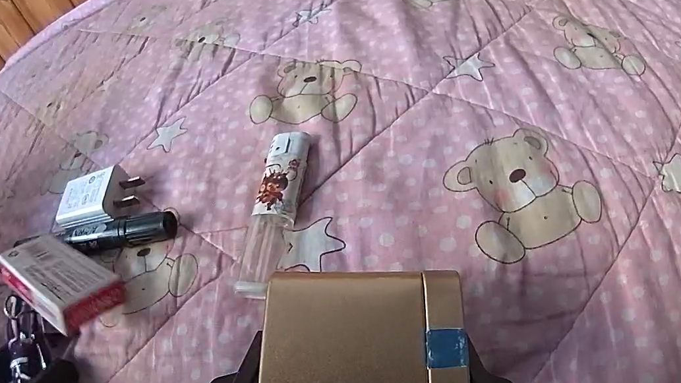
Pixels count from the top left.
Does the small tube seen at (288, 155) surpass 4 centimetres in width?
Answer: no
Tell me which of the small white box seen at (72, 289) and the black marker sits nearer to the lens.
Answer: small white box
Distance of the small tube seen at (288, 155) from the lens? (Unit: centimetres) Just the number.
Answer: 18.1
How far apart, point to point, are the small white box seen at (72, 289) and the small tube seen at (288, 155)? (Unit: centimetres) Just the number.
Answer: 11.9
